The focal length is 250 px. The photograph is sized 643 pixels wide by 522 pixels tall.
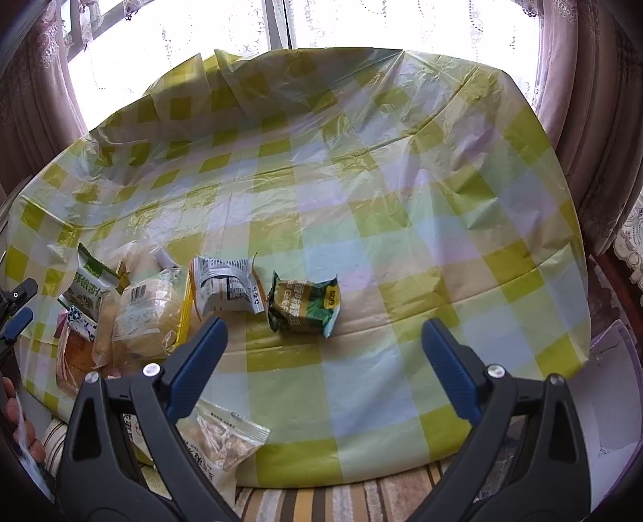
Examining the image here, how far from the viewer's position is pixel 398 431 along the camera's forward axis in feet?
0.405

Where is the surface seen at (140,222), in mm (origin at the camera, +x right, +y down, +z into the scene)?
(-289, -43, 305)

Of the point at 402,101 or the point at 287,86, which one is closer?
the point at 402,101

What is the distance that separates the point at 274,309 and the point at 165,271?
0.099 meters

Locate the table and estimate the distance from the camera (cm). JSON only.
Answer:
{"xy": [402, 249], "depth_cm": 22.2}

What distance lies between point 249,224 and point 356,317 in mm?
159

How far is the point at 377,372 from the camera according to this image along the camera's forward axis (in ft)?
0.505

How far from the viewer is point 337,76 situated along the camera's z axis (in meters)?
0.428

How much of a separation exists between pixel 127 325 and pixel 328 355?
0.554ft

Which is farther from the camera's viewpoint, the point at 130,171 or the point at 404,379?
the point at 130,171

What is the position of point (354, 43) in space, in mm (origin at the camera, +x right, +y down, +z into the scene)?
(87, -613, 537)

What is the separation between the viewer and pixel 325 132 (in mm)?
391

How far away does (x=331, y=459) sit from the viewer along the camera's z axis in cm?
11.5

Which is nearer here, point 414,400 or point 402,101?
point 414,400

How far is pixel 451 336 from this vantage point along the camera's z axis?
90mm

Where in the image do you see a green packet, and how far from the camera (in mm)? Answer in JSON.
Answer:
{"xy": [304, 307], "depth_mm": 174}

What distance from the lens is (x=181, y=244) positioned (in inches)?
10.18

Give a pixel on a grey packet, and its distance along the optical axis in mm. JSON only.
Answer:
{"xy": [227, 287], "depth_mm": 178}

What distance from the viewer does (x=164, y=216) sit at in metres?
0.304

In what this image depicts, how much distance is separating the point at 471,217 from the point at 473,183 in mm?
45
